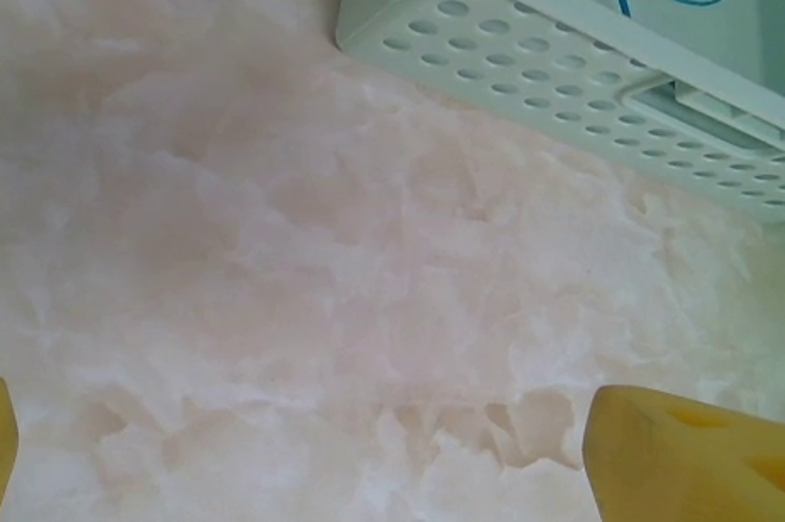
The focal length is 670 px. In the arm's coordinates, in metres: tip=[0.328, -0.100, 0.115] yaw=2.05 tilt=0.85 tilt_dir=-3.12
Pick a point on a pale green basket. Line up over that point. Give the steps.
Pale green basket: pixel (723, 99)
Spot straight below the gripper: (134, 390)
Error right in the image ≈ 0.137 m
Error up in the image ≈ 0.079 m
Image right, in the arm's axes = (cos(yaw), sin(yaw)) = (cos(2.05), sin(2.05)) = (-0.461, 0.887)
Image up, in the arm's axes = (-sin(yaw), cos(yaw)) = (-0.887, -0.461)
Move = error right × image right + error up × image up = 0.137 × (-0.461, 0.887) + 0.079 × (-0.887, -0.461) = (-0.133, 0.085) m
Target = tip + move = (0.328, -0.100) + (-0.133, 0.085) = (0.195, -0.015) m
Distance to move = √((-0.133)² + 0.085²) = 0.158 m
Lined up to begin with (within 0.02 m)? 0.158 ≥ 0.02, so no
